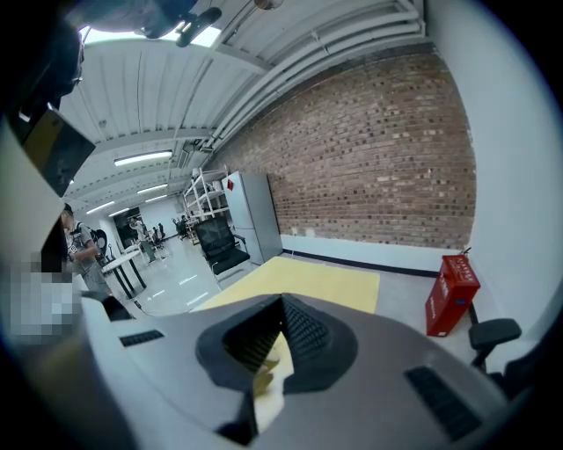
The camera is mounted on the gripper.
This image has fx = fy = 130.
closer to camera: the point at (x=361, y=254) or the point at (x=280, y=159)? the point at (x=361, y=254)
Tell me how far into the scene the point at (x=206, y=142) sits, measured from the camera. roughly 230 cm
Could you estimate how far the point at (x=211, y=293) is from the camera? roughly 160 cm
